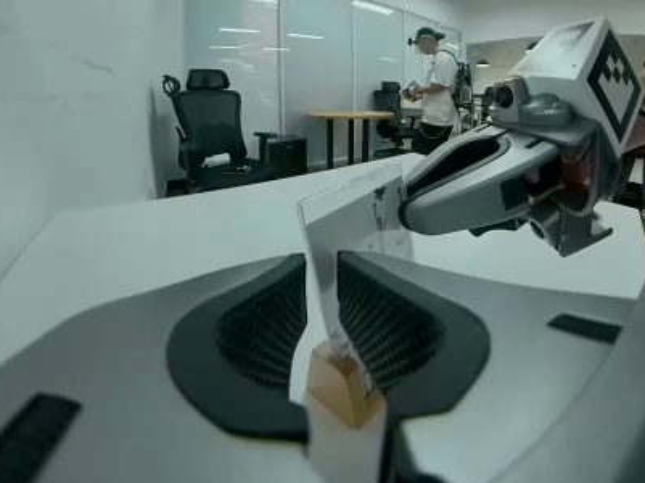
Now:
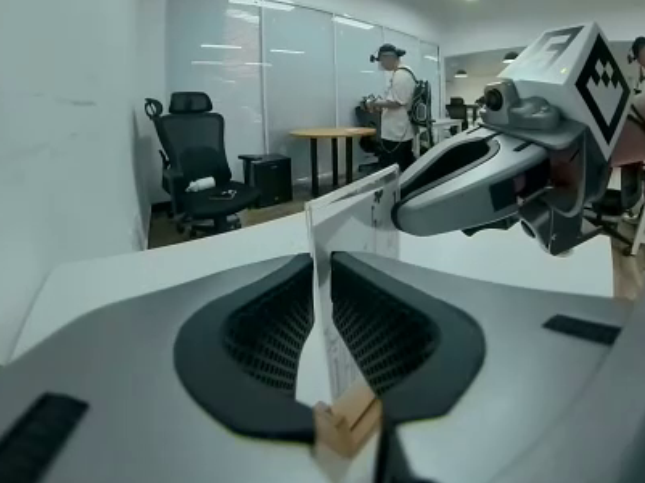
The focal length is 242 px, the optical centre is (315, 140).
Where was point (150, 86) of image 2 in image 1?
[168, 64]
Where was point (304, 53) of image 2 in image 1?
[323, 35]
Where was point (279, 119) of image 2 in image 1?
[296, 102]
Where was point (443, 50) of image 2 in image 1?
[465, 37]
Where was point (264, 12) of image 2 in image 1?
out of view
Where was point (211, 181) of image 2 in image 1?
[226, 157]
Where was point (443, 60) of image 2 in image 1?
[464, 48]
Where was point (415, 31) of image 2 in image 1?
[437, 16]
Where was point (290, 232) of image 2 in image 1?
[301, 190]
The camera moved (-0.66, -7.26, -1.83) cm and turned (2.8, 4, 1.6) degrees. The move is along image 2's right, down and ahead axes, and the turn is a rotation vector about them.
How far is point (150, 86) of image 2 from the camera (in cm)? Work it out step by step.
Same point in image 1: (168, 64)
Lens distortion: too large to triangulate
Depth ~ 204.9 cm
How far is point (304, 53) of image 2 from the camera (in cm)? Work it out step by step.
Same point in image 1: (323, 35)
Lens distortion: small
Without the rotation = (323, 35) rotated by (-2.8, -4, -1.6) degrees = (303, 49)
Shift in y = 49 - 53 = -4 px, too small to triangulate
Depth ~ 299.8 cm
